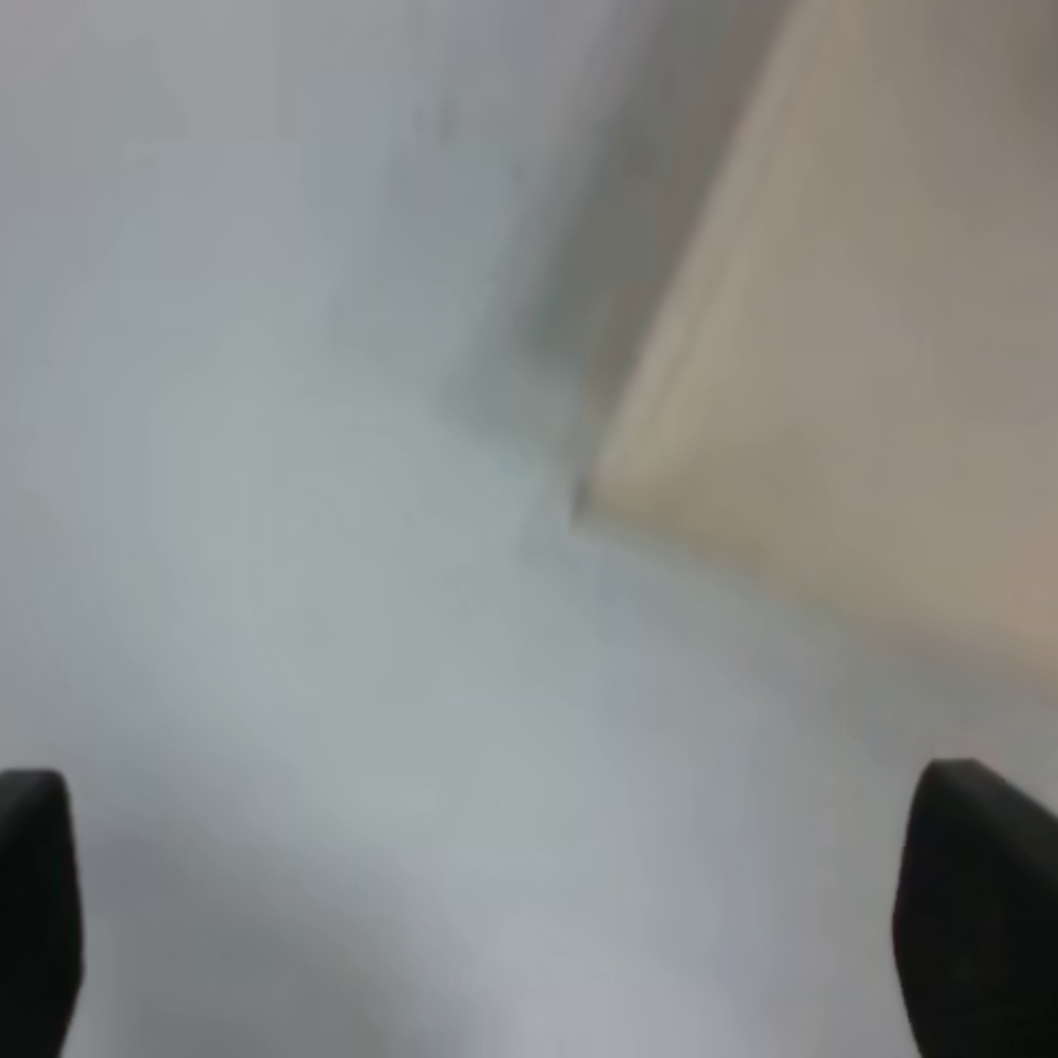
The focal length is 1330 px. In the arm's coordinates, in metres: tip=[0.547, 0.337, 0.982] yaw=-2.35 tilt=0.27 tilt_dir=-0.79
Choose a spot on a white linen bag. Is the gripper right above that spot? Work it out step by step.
White linen bag: at (902, 375)
Going straight down, the gripper lands at: (460, 532)
Gap right in the picture ≈ 0.113 m
Gap up in the picture ≈ 0.041 m
Picture right, in the arm's axes = (cos(yaw), sin(yaw)) = (cos(-2.35), sin(-2.35)) = (-0.703, -0.711)
Picture up, in the arm's axes = (-sin(yaw), cos(yaw)) = (0.711, -0.703)
Move = gap right * picture right + gap up * picture up = 0.113 * (-0.703, -0.711) + 0.041 * (0.711, -0.703) = (-0.050, -0.109) m
Goal = tip + move = (0.547, 0.337) + (-0.050, -0.109) = (0.497, 0.228) m
Distance to move = sqrt((-0.050)^2 + (-0.109)^2) = 0.120 m
Lined up (within 0.02 m)? 0.120 >= 0.02, so no
